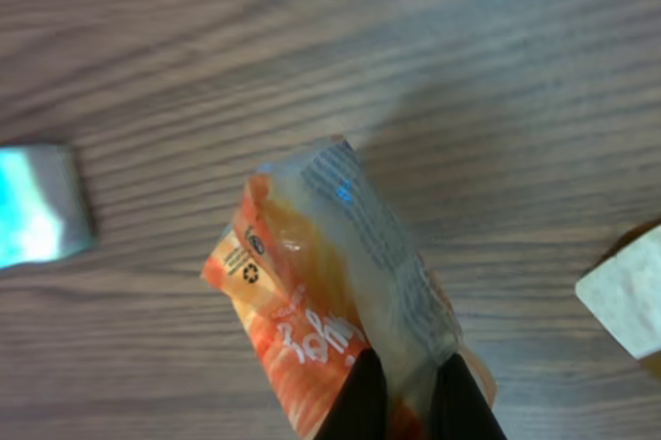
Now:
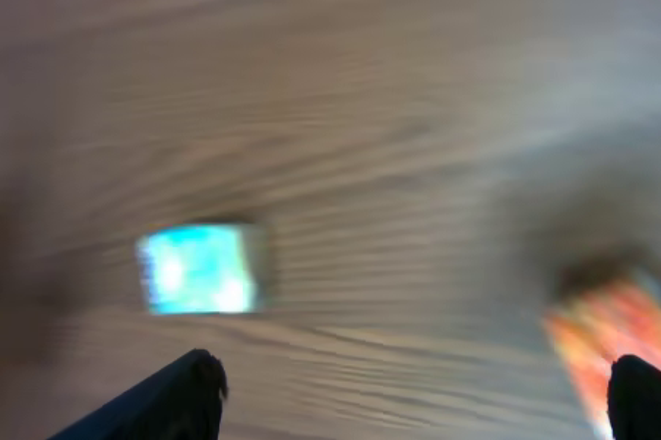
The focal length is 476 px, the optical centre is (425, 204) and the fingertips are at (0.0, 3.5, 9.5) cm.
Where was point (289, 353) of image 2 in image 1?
[134, 303]
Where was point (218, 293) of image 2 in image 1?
[24, 233]
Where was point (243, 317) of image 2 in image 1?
[66, 270]
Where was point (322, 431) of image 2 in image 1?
[187, 388]
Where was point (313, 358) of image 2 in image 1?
[164, 304]
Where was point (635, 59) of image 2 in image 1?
out of view
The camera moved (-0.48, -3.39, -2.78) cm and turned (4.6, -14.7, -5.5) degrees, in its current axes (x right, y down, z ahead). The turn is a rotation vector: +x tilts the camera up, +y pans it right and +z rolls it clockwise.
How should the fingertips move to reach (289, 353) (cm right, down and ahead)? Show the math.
Same point in image 1: (134, 303)
Lens distortion: small
Corrected for the turn = (134, 303) rotated by (-4.6, 14.7, 5.5) degrees = (270, 310)
Parallax in y = 310 - 353 = -43 px
Pixels from centre = 310 - 204 = 106 px
Depth = (focal length * move down - pixels from centre * move ahead) / parallax = (476 * (-3.39) - 106 * (-2.78)) / (-43) = (-1613.64 - (-294.68)) / (-43) = -1318.96 / (-43) = 30.7 cm
Right of the camera = (x - centre x) * depth / focal length = (289 - 425) * 30.7 / 476 = -8.8 cm
Down from the camera = (y - centre y) * depth / focal length = (353 - 204) * 30.7 / 476 = 9.6 cm
From the fingertips = (right, down, depth) - fingertips = (-8.8, 9.6, 30.7) - (0.0, 3.5, 9.5) = (-8.8, 6.1, 21.2) cm
Between the fingers? no
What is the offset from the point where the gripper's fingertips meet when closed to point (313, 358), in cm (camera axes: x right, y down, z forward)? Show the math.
Same point in image 1: (164, 304)
Lens distortion: small
Corrected for the turn = (164, 304) rotated by (-4.6, 14.7, 5.5) degrees = (294, 315)
Parallax in y = 315 - 358 = -43 px
Pixels from centre = 315 - 204 = 111 px
Depth = (focal length * move down - pixels from centre * move ahead) / parallax = (476 * (-3.39) - 111 * (-2.78)) / (-43) = (-1613.64 - (-308.58)) / (-43) = -1305.06 / (-43) = 30.4 cm
Right of the camera = (x - centre x) * depth / focal length = (313 - 425) * 30.4 / 476 = -7.2 cm
Down from the camera = (y - centre y) * depth / focal length = (358 - 204) * 30.4 / 476 = 9.8 cm
From the fingertips = (right, down, depth) - fingertips = (-7.2, 9.8, 30.4) - (0.0, 3.5, 9.5) = (-7.2, 6.3, 20.9) cm
Between the fingers? no
